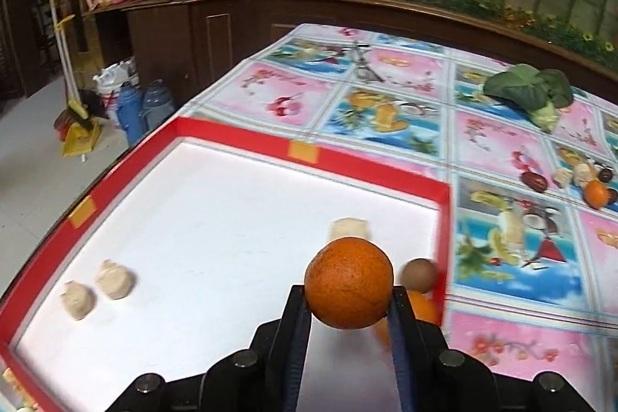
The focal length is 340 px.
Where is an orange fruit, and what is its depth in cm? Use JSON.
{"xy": [350, 276], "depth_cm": 10.1}
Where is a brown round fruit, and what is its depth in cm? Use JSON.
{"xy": [420, 273], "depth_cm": 18.9}
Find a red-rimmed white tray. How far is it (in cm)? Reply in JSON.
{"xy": [218, 215], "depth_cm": 22.6}
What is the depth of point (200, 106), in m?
0.33
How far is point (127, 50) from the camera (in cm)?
142.7
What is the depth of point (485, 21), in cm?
99.7
